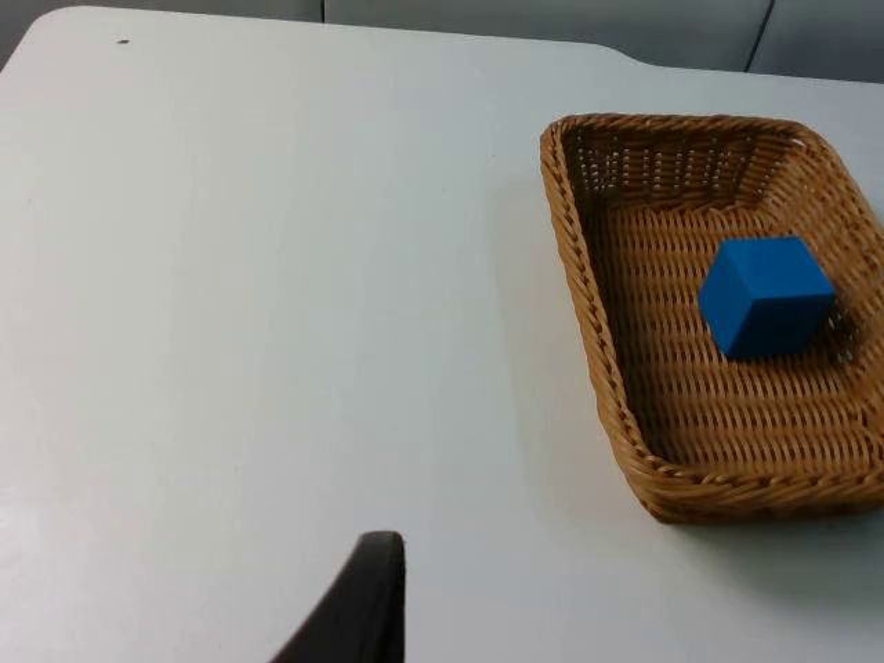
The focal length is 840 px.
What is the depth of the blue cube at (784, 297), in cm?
48.5
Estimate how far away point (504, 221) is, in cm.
59.9
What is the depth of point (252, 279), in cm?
54.2
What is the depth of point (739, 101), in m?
0.72
